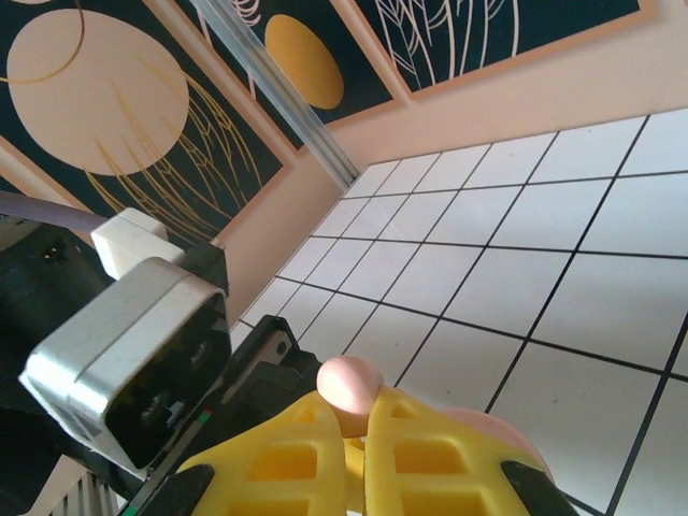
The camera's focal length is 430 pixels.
- Please compare the spot at pixel [292, 269] and the spot at pixel [656, 338] and say which is nearer to the camera.
- The spot at pixel [656, 338].
- Please compare the spot at pixel [558, 306] and the spot at pixel [617, 399] and say which is nearer to the camera.
- The spot at pixel [617, 399].
- Please compare the spot at pixel [542, 219] and the spot at pixel [267, 24] and say which is nearer to the camera.
- The spot at pixel [542, 219].
- How far is the spot at pixel [204, 119] from me, looking through this camera?
- 76.5 centimetres.
- What is the direct line distance between the spot at pixel [292, 269] and the spot at pixel [617, 399]?
- 54.7 centimetres.
